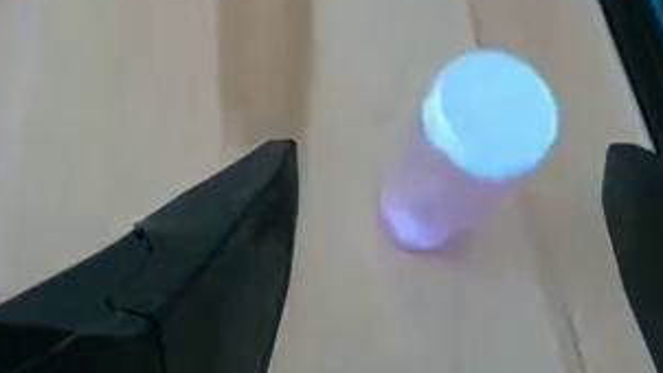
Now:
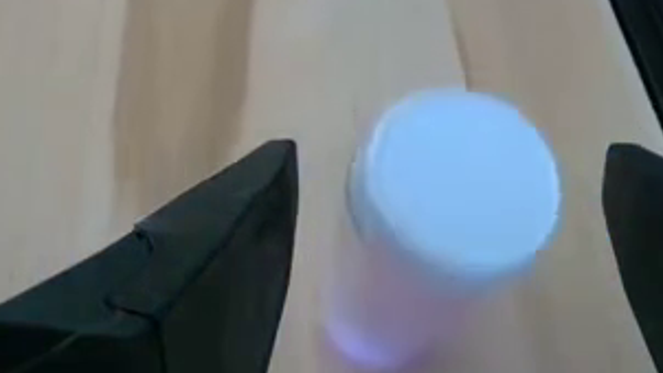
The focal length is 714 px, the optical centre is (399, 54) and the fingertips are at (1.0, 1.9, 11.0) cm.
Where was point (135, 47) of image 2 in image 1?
[227, 20]
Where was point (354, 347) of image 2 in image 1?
[407, 231]
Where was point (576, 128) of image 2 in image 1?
[565, 80]
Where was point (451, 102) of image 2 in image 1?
[489, 63]
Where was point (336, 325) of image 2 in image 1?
[396, 214]
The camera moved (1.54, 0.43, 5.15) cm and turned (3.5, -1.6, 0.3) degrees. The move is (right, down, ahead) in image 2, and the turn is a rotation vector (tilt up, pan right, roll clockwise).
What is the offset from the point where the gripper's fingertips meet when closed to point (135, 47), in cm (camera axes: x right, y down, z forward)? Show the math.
Same point in image 1: (227, 20)
Lens distortion: small
Without the rotation = (227, 20) rotated by (-3.5, 1.6, -0.3) degrees = (248, 65)
Disparity in x = 248 - 135 = 113 px
Pixels from centre = 248 - 399 = -151 px
Depth = (focal length × move right - pixels from centre × move ahead) / disparity = (714 × 1.54 - (-151) × 5.15) / 113 = (1099.56 - (-777.65)) / 113 = 1877.21 / 113 = 16.6 cm
Right of the camera = (x - centre x) × depth / focal length = (135 - 399) × 16.6 / 714 = -6.1 cm
Down from the camera = (y - centre y) × depth / focal length = (47 - 54) × 16.6 / 714 = -0.2 cm
Offset = (right, down, depth) - fingertips = (-6.1, -0.2, 16.6) - (1.0, 1.9, 11.0) = (-7.1, -2.1, 5.6) cm
Between the fingers? no
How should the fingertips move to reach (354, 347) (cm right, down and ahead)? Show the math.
Same point in image 1: (407, 231)
Lens distortion: small
Without the rotation = (407, 231) rotated by (-3.5, 1.6, -0.3) degrees = (428, 278)
Disparity in x = 428 - 354 = 74 px
Pixels from centre = 428 - 399 = 29 px
Depth = (focal length × move right - pixels from centre × move ahead) / disparity = (714 × 1.54 - 29 × 5.15) / 74 = (1099.56 - 149.35) / 74 = 950.21 / 74 = 12.8 cm
Right of the camera = (x - centre x) × depth / focal length = (354 - 399) × 12.8 / 714 = -0.8 cm
Down from the camera = (y - centre y) × depth / focal length = (347 - 54) × 12.8 / 714 = 5.3 cm
Offset = (right, down, depth) - fingertips = (-0.8, 5.3, 12.8) - (1.0, 1.9, 11.0) = (-1.8, 3.4, 1.8) cm
Between the fingers? no
